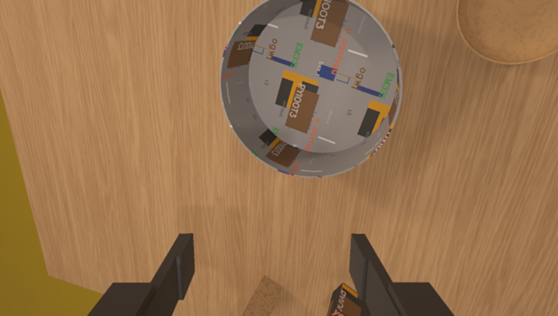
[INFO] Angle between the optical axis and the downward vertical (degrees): 28
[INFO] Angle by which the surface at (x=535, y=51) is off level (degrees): 48
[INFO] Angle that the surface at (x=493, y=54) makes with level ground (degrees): 49
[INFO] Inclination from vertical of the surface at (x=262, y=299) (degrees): 0
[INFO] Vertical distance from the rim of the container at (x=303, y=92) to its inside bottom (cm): 4.5
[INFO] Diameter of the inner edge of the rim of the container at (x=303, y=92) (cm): 12.3
